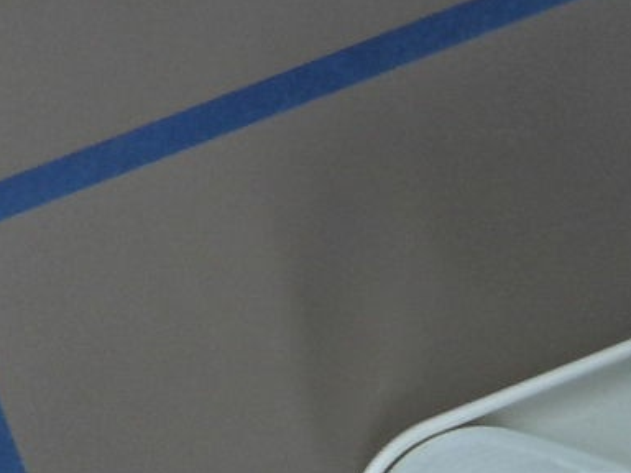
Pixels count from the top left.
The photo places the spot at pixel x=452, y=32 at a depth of 20.1 cm.
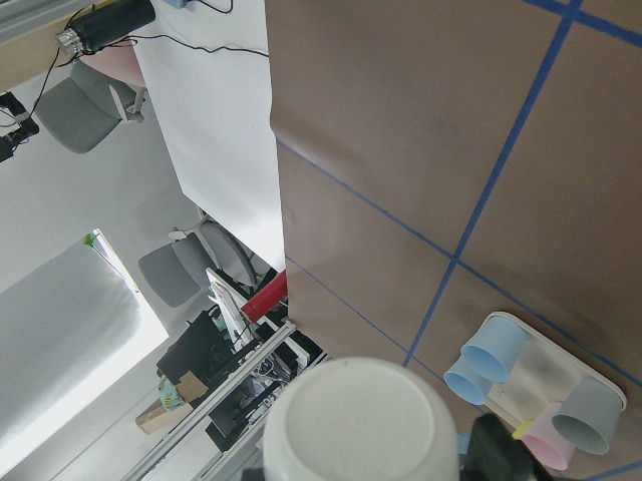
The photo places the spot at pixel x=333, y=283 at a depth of 110.6 cm.
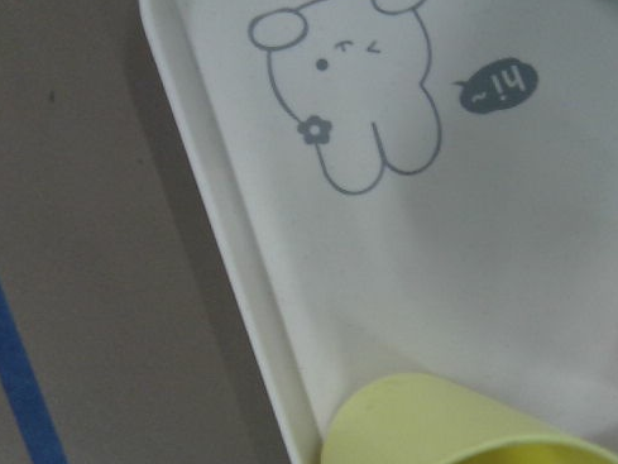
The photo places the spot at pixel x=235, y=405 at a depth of 19.0 cm.
